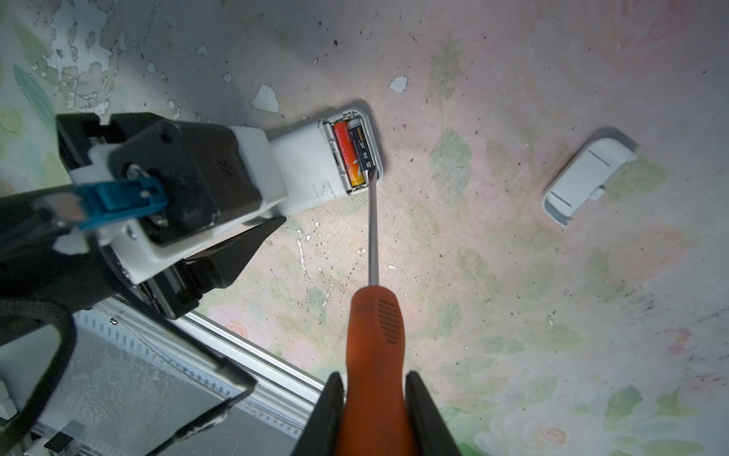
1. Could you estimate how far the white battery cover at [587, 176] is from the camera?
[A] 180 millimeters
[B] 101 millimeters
[A]
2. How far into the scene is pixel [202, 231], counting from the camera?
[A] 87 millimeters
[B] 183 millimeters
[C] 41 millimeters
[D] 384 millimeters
[A]
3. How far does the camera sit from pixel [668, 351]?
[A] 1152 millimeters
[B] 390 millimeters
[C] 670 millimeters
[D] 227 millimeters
[D]
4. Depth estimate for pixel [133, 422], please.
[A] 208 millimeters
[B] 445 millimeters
[B]
